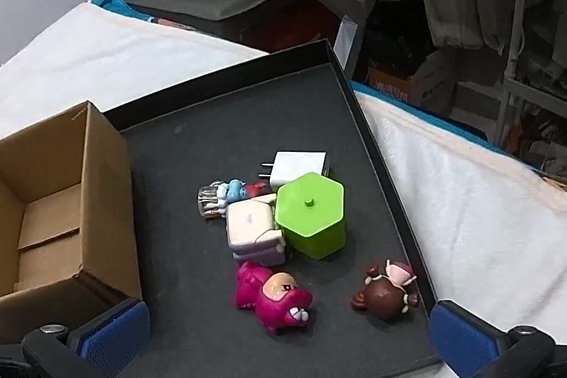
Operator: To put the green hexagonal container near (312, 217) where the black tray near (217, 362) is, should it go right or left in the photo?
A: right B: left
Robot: B
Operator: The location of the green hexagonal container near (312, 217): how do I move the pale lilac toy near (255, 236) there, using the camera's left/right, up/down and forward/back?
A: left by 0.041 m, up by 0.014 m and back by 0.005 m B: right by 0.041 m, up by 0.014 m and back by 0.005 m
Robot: B
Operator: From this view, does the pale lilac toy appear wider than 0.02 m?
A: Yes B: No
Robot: A
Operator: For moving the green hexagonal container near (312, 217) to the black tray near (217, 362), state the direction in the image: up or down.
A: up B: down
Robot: B
